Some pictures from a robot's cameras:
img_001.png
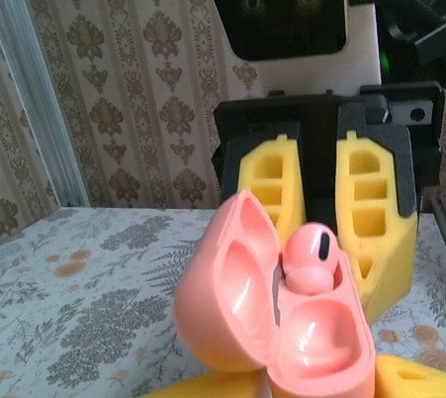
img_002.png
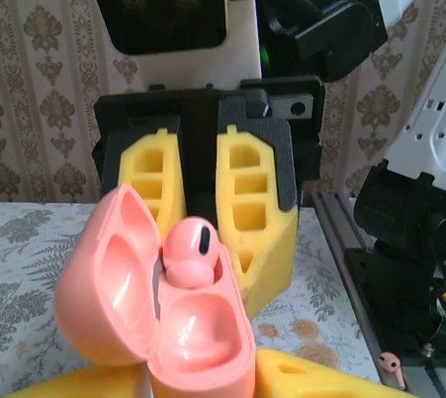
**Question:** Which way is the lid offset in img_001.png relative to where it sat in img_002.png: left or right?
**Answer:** right

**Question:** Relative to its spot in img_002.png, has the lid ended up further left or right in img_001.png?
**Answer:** right

